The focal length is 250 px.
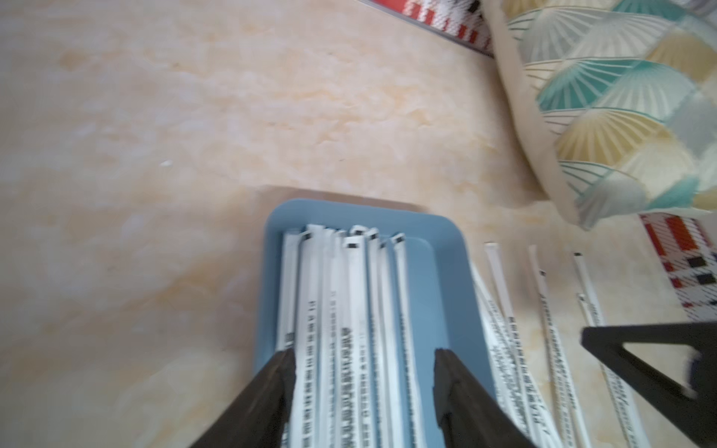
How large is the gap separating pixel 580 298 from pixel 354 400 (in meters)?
0.34

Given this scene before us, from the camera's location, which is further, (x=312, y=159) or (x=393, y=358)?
(x=312, y=159)

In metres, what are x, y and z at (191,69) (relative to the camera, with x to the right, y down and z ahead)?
(-0.165, -0.138, 0.244)

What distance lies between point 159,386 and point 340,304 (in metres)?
0.13

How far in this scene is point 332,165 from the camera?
0.27 metres

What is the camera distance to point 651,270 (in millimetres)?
447

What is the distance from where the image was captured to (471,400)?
0.07 meters

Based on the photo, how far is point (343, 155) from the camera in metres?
0.28

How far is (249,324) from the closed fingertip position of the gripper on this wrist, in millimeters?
127

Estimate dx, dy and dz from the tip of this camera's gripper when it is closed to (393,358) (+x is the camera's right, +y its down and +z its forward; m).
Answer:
(0.028, 0.060, 0.121)

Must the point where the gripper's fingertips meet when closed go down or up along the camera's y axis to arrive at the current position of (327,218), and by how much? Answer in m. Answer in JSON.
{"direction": "up", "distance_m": 0.053}

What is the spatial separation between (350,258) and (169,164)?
166 millimetres

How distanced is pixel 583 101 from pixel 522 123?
7.7 centimetres

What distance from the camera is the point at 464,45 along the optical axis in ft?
1.63

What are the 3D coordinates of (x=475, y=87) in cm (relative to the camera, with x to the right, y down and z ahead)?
(19.9, -21.7, 43.8)

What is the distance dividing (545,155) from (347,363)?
0.33 meters

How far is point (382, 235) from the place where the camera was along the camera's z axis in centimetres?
25.7

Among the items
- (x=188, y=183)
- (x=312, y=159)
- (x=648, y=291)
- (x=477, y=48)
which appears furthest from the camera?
(x=477, y=48)

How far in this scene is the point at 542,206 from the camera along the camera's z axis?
0.39 m

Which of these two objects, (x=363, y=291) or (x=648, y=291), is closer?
(x=363, y=291)

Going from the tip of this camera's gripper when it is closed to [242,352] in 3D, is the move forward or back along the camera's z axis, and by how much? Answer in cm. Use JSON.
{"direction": "forward", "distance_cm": 8.5}

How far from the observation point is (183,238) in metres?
0.19

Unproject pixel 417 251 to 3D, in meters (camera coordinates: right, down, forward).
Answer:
(0.059, 0.030, 0.267)

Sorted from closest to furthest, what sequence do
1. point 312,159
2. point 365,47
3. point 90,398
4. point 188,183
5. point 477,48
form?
point 90,398
point 188,183
point 312,159
point 365,47
point 477,48

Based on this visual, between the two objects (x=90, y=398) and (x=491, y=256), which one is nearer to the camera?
(x=90, y=398)

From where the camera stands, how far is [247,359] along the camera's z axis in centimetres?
18.0

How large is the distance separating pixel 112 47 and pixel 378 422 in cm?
37.3
